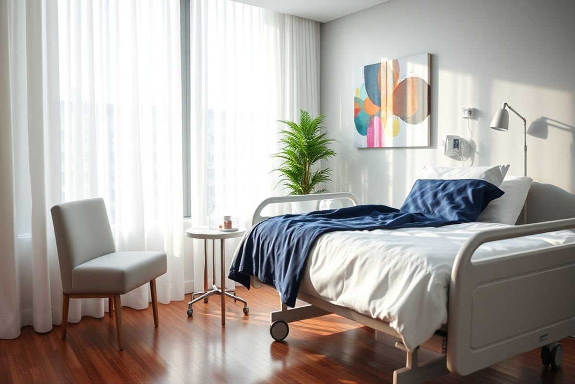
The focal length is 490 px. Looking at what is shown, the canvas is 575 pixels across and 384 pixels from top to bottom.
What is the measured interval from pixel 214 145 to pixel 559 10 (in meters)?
2.76

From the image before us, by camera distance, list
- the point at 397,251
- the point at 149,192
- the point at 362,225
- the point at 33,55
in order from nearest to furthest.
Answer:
the point at 397,251 → the point at 362,225 → the point at 33,55 → the point at 149,192

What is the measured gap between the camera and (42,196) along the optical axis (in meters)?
3.25

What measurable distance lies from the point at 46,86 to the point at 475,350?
307cm

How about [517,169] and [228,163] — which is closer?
[517,169]

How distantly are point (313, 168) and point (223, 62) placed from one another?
1.40 m

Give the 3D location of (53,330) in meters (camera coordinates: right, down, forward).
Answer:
(-1.58, 0.93, 3.28)

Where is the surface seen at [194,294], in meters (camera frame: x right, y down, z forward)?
(-0.72, 0.80, 3.79)

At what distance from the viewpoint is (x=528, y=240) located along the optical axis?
7.84 feet

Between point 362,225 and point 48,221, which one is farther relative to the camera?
point 48,221

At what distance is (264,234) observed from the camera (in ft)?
9.53

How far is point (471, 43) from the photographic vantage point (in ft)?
12.0

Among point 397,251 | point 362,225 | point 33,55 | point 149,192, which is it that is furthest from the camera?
point 149,192

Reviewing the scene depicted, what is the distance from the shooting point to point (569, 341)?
3.06 m

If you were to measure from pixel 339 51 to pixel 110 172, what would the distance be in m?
2.49

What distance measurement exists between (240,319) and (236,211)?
1.19 m

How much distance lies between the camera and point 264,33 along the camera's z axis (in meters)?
4.55

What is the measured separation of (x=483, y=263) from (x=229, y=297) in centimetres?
253

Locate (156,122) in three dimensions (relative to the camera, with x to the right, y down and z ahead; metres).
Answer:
(-1.05, -0.55, 3.90)

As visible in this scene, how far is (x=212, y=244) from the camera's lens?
4277 mm

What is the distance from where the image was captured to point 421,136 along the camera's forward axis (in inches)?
158

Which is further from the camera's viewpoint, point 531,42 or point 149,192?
point 149,192

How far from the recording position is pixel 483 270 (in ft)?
6.32
